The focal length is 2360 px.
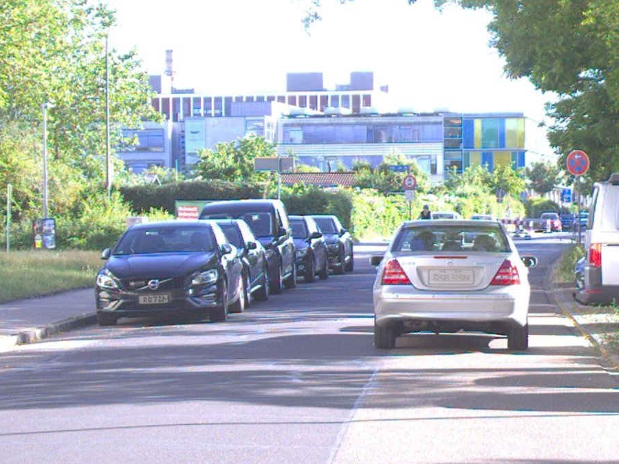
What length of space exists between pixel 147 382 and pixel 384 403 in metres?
2.90

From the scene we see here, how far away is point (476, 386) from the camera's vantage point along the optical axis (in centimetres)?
1990

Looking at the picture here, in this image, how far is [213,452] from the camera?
47.1ft

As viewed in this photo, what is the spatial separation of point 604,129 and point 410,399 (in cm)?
4725

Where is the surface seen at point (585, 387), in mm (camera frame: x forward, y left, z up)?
(20092, -2362, -1319)

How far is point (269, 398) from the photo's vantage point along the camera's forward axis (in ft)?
61.2

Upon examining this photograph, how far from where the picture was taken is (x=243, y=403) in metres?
18.0

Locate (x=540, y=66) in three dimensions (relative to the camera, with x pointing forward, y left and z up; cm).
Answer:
(4707, -462, 330)

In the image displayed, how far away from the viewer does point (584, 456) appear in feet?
47.0

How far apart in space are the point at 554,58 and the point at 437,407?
99.0ft

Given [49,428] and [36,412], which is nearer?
[49,428]

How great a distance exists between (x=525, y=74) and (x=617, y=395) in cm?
2870

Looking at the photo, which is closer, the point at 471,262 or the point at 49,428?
the point at 49,428

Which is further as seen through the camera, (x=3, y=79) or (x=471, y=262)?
(x=3, y=79)

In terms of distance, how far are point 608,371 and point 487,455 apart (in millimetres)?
8067

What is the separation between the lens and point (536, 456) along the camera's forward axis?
14.4m

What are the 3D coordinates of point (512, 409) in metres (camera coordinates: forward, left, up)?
(17.64, -1.53, -1.32)

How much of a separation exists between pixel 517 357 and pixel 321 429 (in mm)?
8252

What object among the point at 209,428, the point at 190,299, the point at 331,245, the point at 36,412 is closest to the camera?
the point at 209,428

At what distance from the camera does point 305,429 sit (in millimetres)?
16077

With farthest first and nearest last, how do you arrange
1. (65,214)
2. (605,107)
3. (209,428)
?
1. (65,214)
2. (605,107)
3. (209,428)

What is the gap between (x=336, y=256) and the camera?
170ft

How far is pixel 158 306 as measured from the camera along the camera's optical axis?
32.9 m
